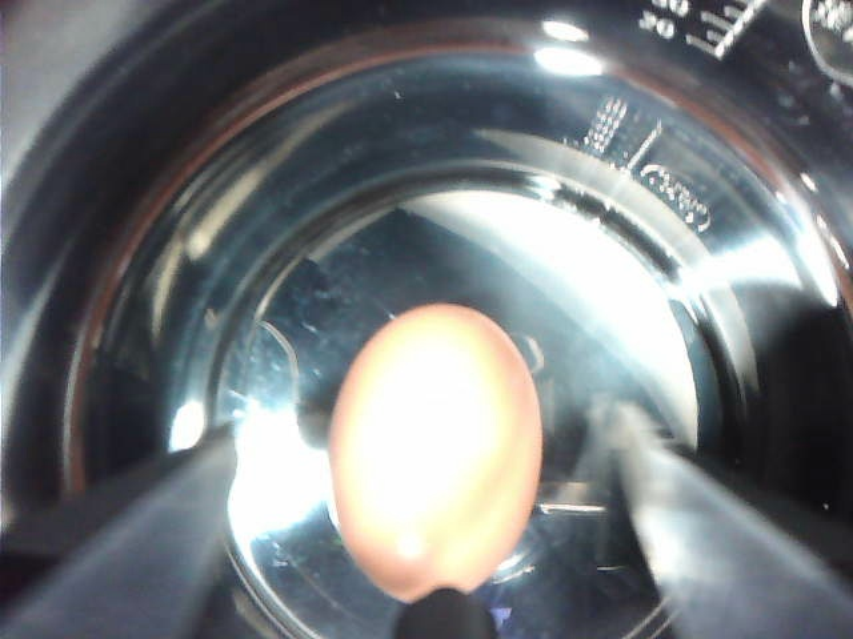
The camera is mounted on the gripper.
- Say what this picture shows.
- A close view from a gripper of a brightly lit brown egg above a shiny round container.
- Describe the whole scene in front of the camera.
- A smooth orange-brown egg sits over the middle of a shiny, round container with measurement-style markings on its side. Two blurry grey gripper fingers reach in from the lower left and lower right. Bright light glares off the egg and the reflective surfaces.
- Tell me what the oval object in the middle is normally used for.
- An egg is normally used as food, for cooking or baking.
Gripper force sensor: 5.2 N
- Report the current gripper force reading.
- 5.2 N
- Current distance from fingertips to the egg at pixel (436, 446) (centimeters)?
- Close to 3.3 cm.
